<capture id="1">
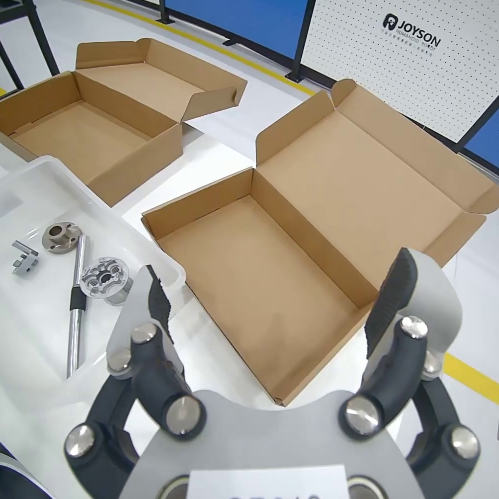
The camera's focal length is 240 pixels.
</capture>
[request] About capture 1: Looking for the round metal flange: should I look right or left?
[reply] Left.
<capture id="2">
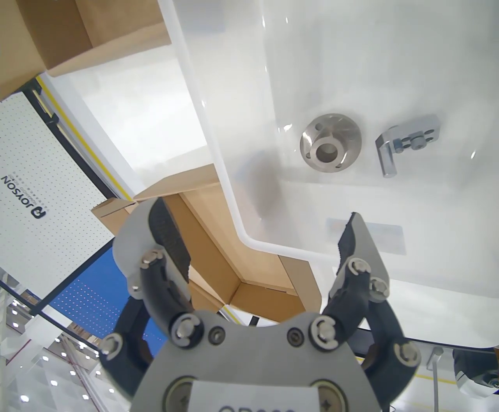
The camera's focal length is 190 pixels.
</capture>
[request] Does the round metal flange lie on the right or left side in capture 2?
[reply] Right.
